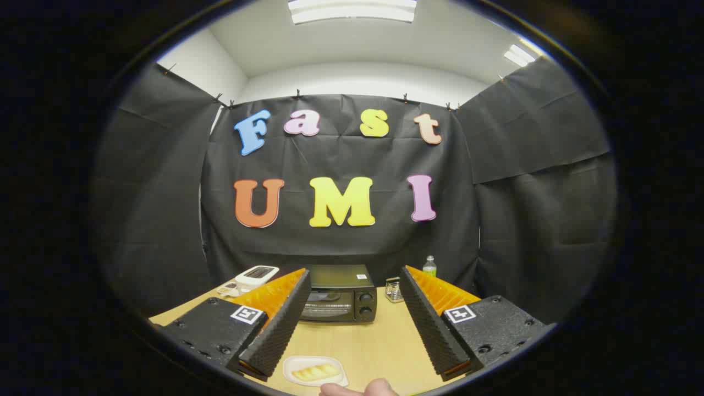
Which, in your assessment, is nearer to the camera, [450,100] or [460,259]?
[460,259]

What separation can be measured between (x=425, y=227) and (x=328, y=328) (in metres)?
0.793

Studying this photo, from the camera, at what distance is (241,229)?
85.4 cm

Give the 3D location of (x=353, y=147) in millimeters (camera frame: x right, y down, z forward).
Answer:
(-21, -406, 1058)

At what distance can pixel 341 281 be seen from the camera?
1.646ft

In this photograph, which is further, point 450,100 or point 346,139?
point 450,100

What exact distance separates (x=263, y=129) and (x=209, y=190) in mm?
585

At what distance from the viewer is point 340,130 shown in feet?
3.529

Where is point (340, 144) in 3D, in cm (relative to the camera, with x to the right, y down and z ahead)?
(-10.0, -43.1, 105.5)

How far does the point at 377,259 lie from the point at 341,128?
94.3 centimetres

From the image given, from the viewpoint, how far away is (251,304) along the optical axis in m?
0.076

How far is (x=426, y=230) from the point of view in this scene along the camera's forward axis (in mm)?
982

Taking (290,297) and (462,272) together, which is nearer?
(290,297)

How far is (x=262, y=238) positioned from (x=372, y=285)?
680 mm

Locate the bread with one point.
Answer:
(315, 372)

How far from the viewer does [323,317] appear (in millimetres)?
453

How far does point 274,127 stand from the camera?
40.32 inches

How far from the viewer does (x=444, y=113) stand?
1.145m
